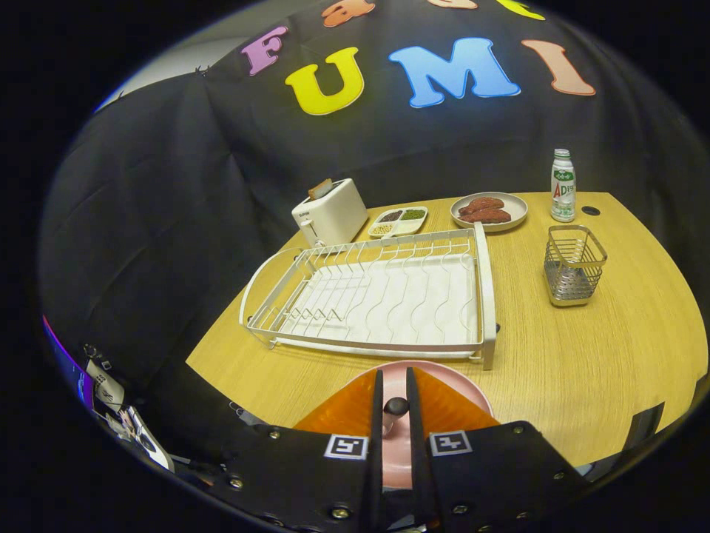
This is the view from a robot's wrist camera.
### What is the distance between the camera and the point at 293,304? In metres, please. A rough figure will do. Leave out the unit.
0.51

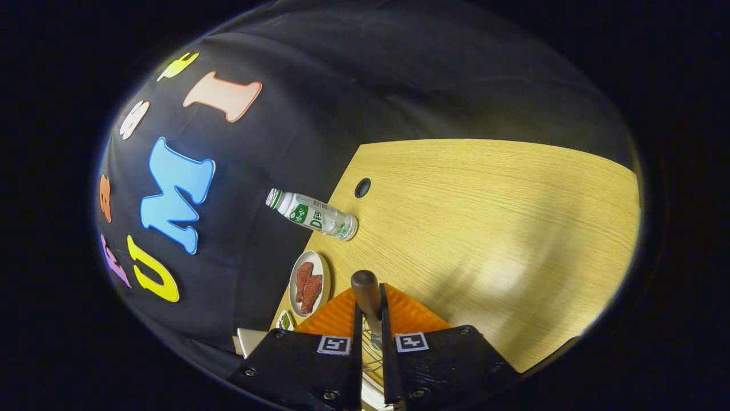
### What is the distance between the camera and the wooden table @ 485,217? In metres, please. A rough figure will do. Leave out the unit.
0.18

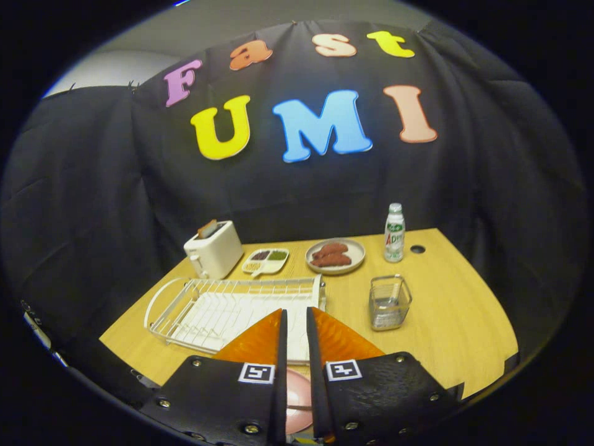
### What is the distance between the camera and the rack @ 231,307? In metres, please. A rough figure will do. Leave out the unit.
0.48

